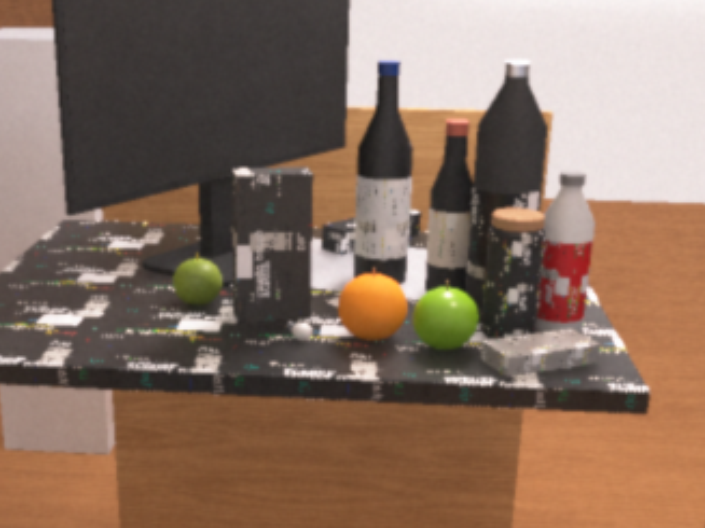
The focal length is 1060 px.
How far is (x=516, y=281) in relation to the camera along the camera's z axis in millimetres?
1253

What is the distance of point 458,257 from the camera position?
143.7cm

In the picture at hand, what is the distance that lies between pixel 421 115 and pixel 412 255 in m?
0.467

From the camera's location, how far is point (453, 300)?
1.226 metres

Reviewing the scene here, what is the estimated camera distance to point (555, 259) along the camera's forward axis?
51.07 inches

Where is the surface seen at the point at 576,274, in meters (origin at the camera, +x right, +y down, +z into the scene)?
(0.271, 0.014, 1.300)

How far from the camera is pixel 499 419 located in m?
2.192

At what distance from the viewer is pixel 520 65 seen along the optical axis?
4.390 ft

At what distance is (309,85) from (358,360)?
0.605 metres

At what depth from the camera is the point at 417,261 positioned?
160.7 centimetres

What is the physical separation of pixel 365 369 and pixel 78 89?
1.591ft

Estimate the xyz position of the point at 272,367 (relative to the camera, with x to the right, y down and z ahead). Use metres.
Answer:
(-0.090, 0.117, 1.185)

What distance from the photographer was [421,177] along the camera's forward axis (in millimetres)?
2057

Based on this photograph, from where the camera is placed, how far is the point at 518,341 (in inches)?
48.08

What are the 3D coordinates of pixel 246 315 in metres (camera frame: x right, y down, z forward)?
(-0.133, 0.065, 1.323)
